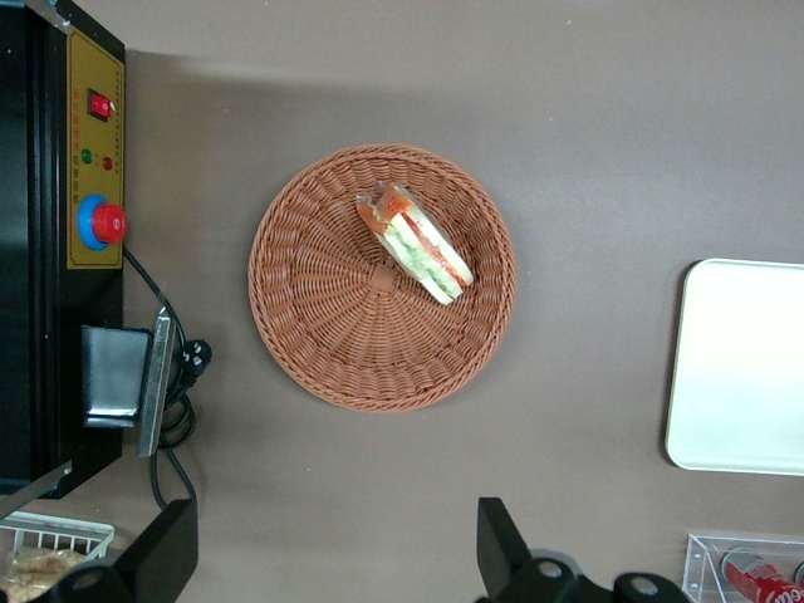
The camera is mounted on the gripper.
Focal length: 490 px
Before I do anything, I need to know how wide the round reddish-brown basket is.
28.8 centimetres
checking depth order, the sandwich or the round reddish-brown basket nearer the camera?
the sandwich
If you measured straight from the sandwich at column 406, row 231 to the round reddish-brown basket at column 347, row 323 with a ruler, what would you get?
15.9 centimetres
